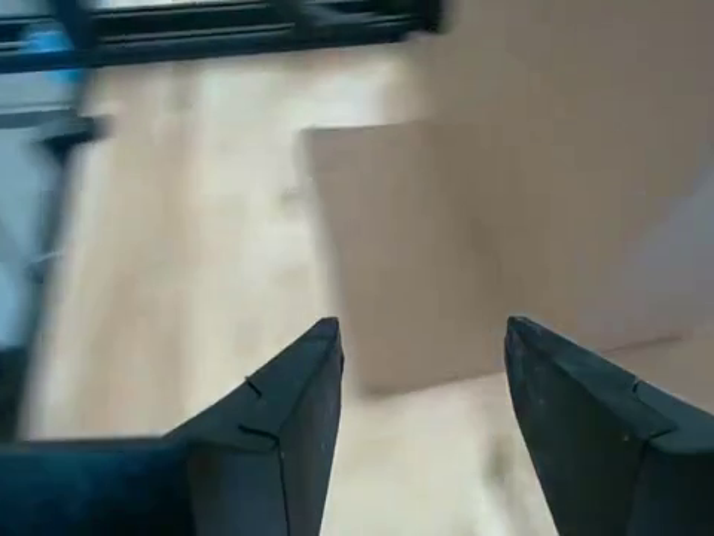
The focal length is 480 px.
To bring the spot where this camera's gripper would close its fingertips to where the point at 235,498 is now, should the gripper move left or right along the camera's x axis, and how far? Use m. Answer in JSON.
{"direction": "left", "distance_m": 0.029}

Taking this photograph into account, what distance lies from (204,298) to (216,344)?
0.129ft

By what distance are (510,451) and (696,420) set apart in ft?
0.85

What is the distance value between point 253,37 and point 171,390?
37.5 centimetres

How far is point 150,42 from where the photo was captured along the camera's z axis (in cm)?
50.2

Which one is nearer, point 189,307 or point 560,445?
point 560,445

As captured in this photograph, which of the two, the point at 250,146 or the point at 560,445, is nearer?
the point at 560,445

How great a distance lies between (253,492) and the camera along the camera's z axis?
5.1 cm

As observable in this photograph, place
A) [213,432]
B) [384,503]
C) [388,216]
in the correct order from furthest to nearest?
1. [388,216]
2. [384,503]
3. [213,432]

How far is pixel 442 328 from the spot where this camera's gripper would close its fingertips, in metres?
0.24

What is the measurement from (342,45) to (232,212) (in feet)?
0.83

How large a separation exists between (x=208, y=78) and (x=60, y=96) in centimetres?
13.8

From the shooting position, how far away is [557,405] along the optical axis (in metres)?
0.08

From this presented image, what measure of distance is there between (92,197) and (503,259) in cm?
33.9

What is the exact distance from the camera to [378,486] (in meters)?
0.29

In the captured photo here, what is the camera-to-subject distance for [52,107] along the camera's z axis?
18.24 inches

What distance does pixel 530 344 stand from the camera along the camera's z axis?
9.1 cm

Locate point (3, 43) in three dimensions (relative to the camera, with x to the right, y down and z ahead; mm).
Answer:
(-340, -216, 482)

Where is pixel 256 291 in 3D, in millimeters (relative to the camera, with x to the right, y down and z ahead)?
(-74, 17, 363)

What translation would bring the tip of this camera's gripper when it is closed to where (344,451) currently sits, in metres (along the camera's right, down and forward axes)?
(-0.025, 0.095, 0.191)

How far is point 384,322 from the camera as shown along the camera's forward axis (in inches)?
13.69

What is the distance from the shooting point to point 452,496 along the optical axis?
11.20 inches

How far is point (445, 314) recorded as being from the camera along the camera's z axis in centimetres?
35.2

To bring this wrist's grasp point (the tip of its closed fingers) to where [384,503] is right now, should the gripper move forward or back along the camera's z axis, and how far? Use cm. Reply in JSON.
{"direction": "forward", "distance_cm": 17.4}

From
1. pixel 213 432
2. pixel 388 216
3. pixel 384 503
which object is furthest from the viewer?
pixel 388 216

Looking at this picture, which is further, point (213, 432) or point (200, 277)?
point (200, 277)

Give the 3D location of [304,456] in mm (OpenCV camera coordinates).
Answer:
(-8, 28, 71)
